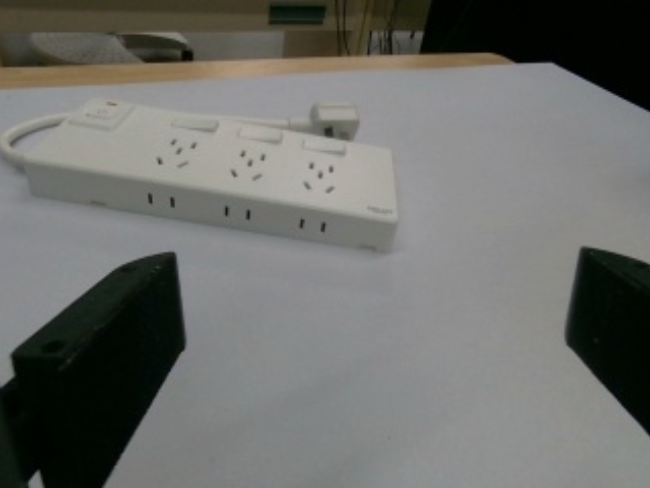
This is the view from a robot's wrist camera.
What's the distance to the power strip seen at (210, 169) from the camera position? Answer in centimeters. 26
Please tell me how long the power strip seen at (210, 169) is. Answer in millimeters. 210
